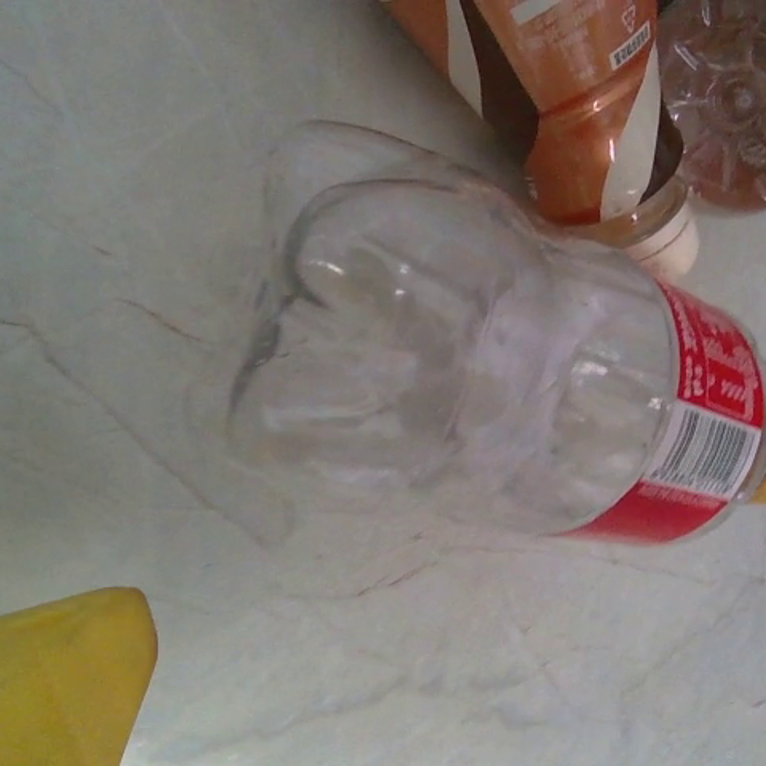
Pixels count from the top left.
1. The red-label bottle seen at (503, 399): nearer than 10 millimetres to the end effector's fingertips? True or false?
false
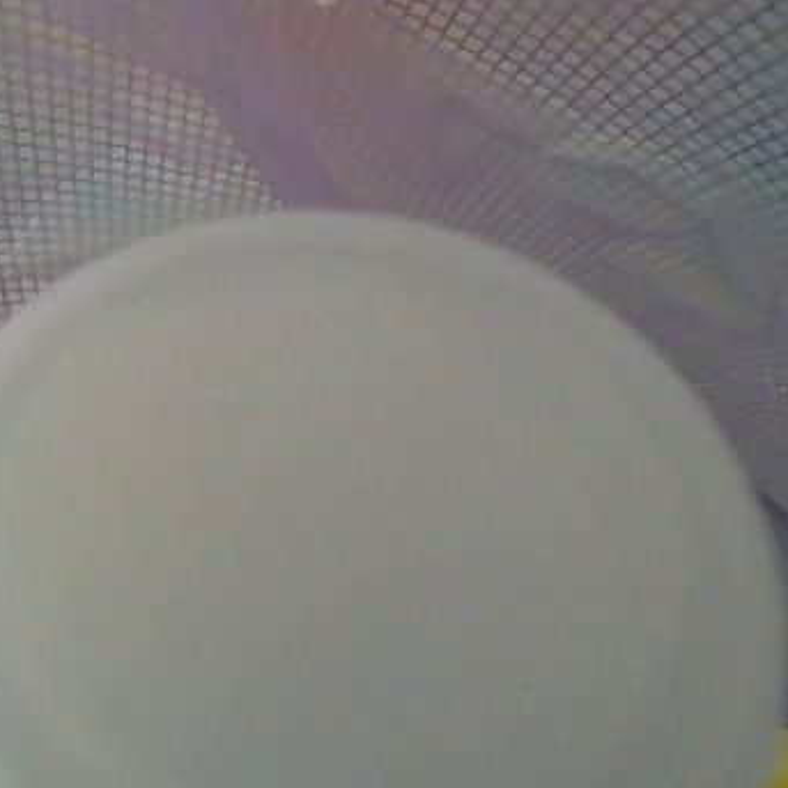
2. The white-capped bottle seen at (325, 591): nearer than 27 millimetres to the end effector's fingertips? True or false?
false
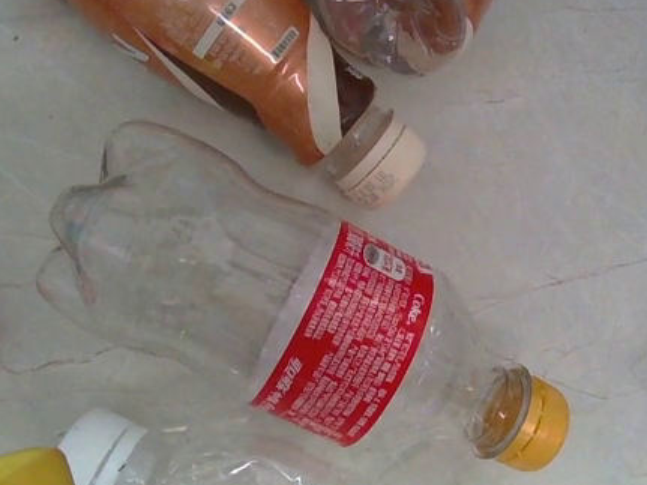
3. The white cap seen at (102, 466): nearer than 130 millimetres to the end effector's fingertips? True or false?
true
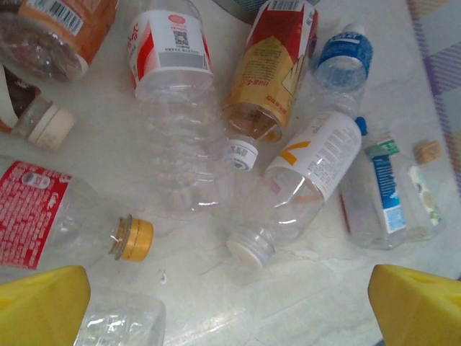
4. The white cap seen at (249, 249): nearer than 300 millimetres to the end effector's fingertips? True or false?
true
